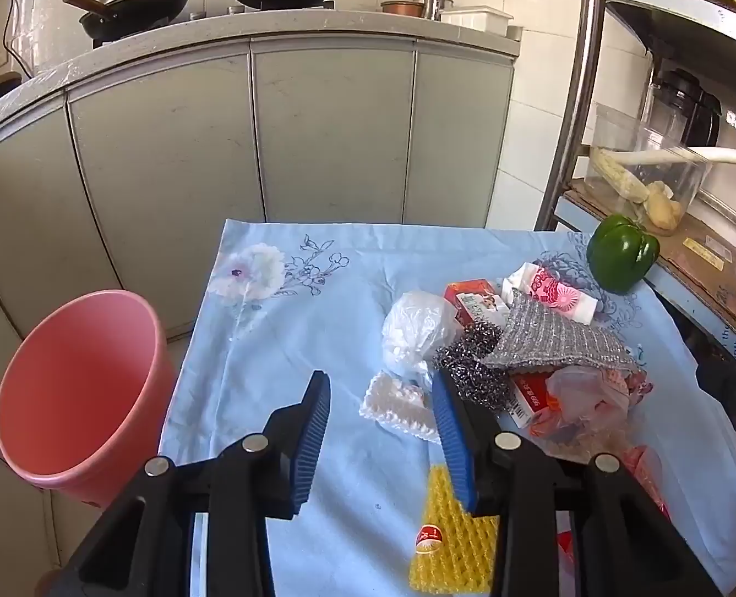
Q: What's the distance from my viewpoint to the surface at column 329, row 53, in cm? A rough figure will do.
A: Maybe 58 cm.
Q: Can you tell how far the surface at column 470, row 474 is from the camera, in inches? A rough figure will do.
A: 3 in.
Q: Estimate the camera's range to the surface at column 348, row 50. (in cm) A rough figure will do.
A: It's about 60 cm away.
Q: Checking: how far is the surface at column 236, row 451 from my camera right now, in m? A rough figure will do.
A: Depth: 0.07 m.
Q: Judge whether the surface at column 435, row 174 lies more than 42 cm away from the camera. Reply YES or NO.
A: YES
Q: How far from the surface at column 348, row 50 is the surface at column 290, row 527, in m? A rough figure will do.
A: roughly 0.80 m
